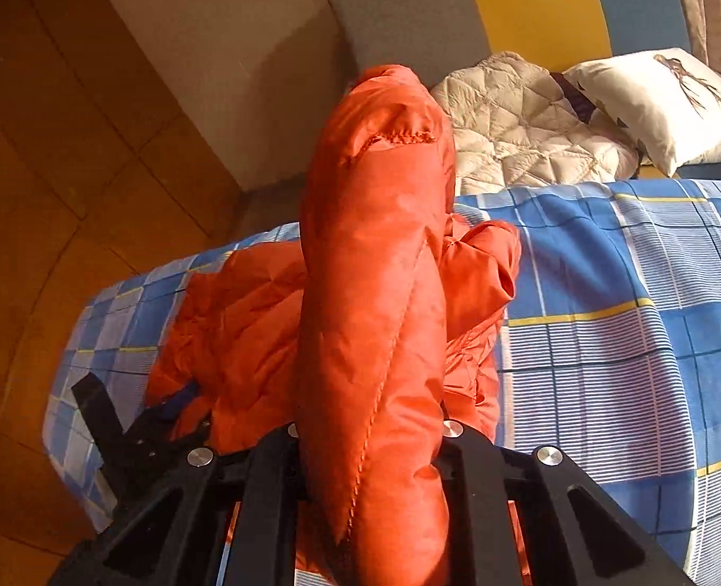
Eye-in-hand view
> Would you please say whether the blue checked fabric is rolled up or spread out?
The blue checked fabric is spread out.
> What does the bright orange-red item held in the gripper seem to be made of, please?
It seems to be made of a smooth, slightly shiny synthetic fabric with stitched seams.
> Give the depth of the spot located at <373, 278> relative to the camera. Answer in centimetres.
approximately 7.7cm
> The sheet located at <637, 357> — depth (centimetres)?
approximately 19.7cm
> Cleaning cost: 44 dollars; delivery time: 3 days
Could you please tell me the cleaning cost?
44 dollars
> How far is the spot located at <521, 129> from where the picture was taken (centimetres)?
approximately 58.9cm
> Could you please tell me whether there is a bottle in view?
No, there isn't.
